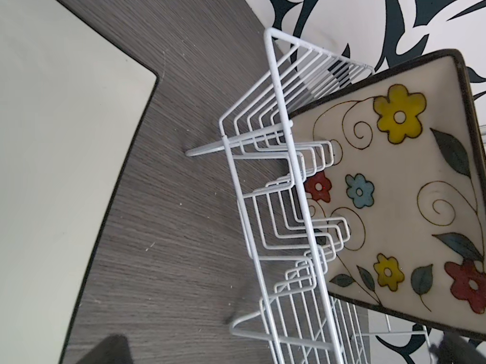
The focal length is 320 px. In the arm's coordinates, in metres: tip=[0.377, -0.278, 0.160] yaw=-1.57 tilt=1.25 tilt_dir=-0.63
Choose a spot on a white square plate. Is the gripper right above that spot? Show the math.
White square plate: pixel (405, 195)
Going straight down, the gripper lands at: (22, 343)
Error right in the image ~ 0.199 m
Error up in the image ~ 0.105 m
Image right, in the arm's axes = (cos(yaw), sin(yaw)) = (cos(-1.57), sin(-1.57)) = (0.001, -1.000)
Image up, in the arm's axes = (-sin(yaw), cos(yaw)) = (1.000, 0.001)
Move = error right * image right + error up * image up = 0.199 * (0.001, -1.000) + 0.105 * (1.000, 0.001) = (0.105, -0.199) m
New position = tip + move = (0.377, -0.278) + (0.105, -0.199) = (0.482, -0.477) m
Length of the move = sqrt(0.105**2 + (-0.199)**2) = 0.225 m
Lined up (within 0.02 m)? 0.225 >= 0.02, so no
